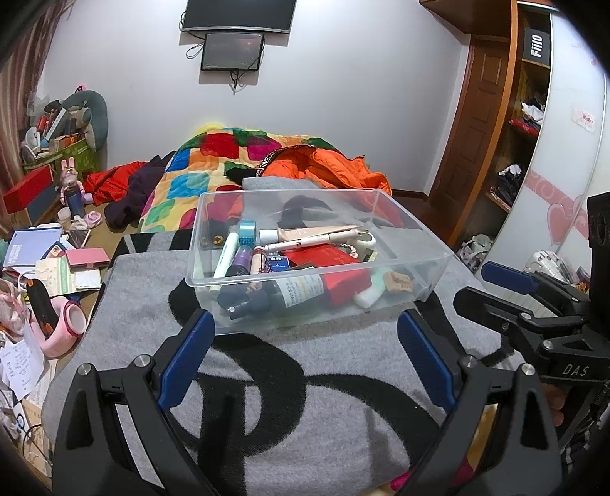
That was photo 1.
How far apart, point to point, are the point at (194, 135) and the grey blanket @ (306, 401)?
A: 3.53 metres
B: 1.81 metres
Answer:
B
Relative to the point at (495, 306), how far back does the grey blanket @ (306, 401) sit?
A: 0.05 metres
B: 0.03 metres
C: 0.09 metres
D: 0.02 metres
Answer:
A
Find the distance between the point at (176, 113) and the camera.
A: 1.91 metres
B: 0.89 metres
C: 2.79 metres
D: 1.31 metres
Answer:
D
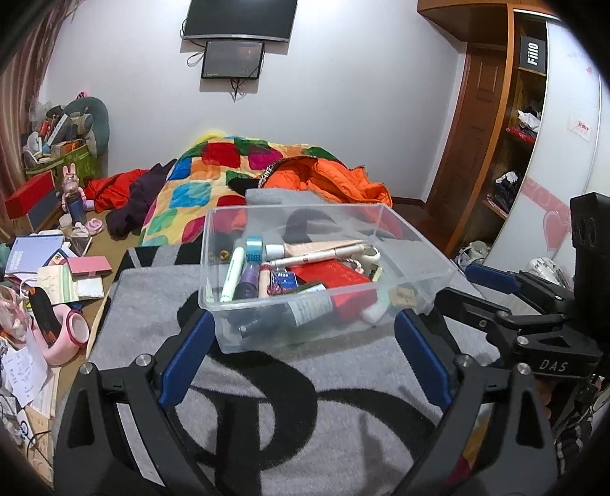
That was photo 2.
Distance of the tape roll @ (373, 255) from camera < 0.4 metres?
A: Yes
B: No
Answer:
A
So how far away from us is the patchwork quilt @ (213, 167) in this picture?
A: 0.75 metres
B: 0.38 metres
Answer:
A
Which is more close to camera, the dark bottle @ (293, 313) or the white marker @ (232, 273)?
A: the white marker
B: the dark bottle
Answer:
B
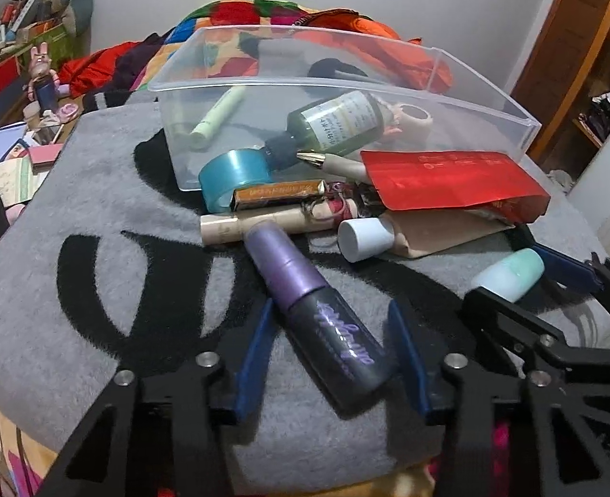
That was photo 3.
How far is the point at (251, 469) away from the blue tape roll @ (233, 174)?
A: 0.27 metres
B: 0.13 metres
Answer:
B
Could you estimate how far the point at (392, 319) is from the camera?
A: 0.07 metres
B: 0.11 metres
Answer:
B
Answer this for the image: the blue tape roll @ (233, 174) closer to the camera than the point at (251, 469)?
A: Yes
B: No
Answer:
B
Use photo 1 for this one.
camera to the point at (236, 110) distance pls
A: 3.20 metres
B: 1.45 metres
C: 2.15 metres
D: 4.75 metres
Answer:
B
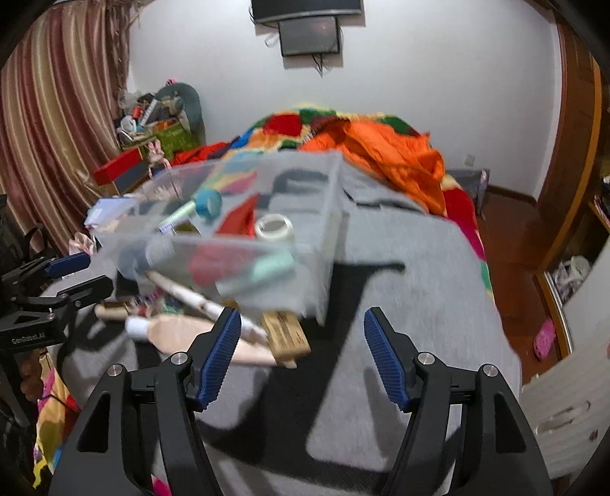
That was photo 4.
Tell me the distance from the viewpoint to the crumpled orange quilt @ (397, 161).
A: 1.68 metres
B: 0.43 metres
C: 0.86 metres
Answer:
B
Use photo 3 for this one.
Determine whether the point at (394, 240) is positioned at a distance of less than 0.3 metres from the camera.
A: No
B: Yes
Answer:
B
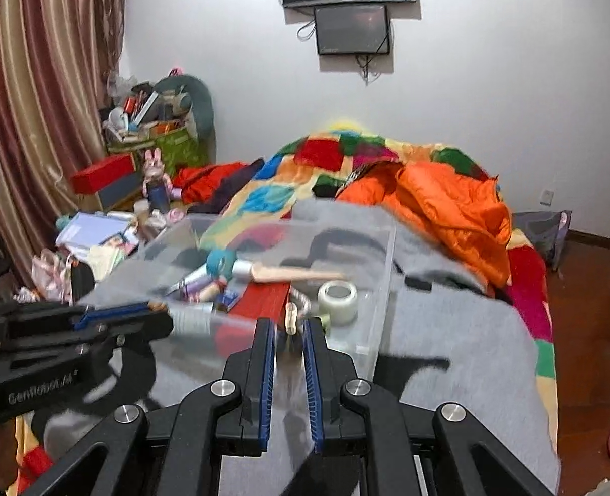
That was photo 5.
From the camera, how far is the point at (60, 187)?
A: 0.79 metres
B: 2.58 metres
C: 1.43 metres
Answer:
C
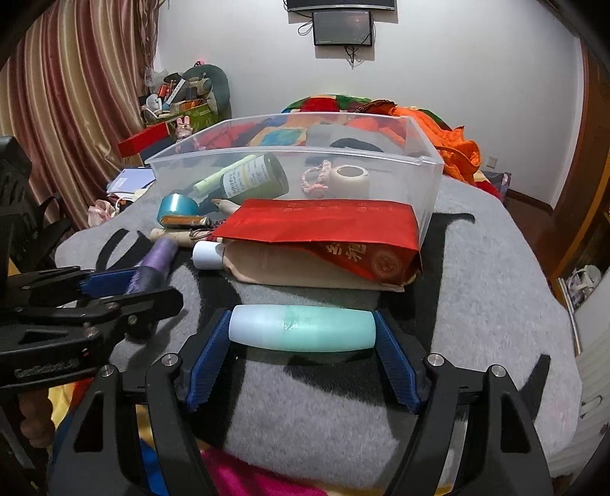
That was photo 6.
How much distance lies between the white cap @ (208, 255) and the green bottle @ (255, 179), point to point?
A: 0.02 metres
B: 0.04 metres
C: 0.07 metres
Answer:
C
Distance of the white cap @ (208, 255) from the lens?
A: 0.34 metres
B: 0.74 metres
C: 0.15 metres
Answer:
C
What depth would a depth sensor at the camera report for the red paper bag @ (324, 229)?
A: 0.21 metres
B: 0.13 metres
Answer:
B
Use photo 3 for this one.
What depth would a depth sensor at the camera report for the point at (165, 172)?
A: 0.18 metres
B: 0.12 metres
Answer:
A
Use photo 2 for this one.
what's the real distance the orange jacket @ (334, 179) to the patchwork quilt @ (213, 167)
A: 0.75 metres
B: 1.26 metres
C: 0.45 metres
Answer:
C
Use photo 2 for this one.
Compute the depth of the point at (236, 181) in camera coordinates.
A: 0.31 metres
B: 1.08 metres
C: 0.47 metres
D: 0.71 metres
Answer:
D
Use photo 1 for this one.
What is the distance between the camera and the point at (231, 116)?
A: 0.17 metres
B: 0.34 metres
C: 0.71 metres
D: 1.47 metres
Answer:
D
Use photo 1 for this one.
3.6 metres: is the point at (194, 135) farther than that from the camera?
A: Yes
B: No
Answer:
B
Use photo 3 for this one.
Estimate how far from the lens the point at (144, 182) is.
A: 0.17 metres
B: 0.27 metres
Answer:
A
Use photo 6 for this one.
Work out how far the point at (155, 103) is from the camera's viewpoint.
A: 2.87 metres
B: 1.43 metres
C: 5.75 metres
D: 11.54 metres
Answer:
B
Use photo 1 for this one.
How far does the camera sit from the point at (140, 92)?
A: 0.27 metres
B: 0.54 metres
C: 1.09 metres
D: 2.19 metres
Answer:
C
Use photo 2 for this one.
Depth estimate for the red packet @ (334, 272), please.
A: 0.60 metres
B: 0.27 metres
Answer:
B
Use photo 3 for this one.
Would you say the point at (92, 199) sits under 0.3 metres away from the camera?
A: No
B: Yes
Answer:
B
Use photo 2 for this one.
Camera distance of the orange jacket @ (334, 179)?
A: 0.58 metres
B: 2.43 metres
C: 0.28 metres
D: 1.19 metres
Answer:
A
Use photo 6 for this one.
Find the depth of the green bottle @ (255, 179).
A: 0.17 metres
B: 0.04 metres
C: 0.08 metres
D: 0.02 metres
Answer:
A
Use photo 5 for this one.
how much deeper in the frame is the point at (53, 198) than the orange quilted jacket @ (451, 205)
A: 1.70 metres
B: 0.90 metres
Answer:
B
